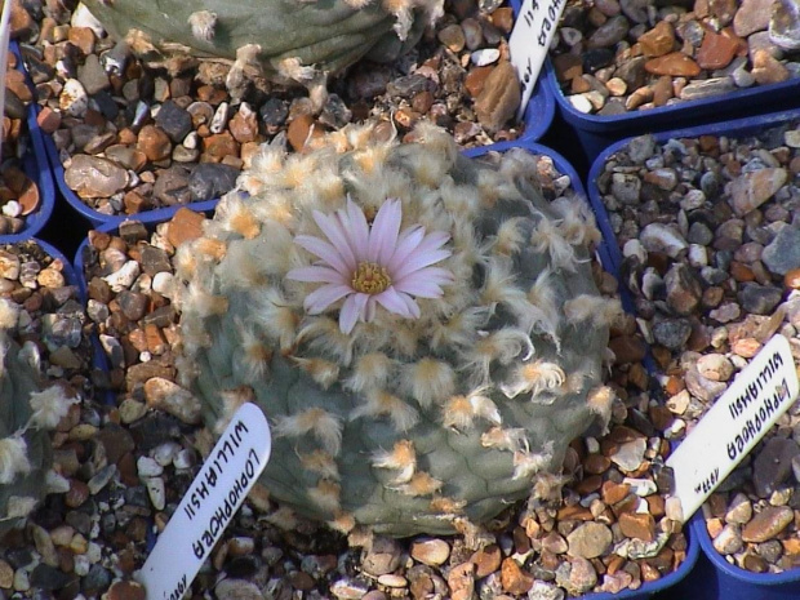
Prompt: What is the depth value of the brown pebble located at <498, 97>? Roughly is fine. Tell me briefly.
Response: I'd say 36cm.

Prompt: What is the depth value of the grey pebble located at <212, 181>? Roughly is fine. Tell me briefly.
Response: I'd say 35cm.

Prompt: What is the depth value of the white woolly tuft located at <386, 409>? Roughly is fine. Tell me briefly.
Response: I'd say 27cm.

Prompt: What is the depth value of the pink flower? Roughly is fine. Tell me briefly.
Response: I'd say 27cm.

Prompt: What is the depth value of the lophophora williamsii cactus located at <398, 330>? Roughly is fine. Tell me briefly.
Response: I'd say 27cm.

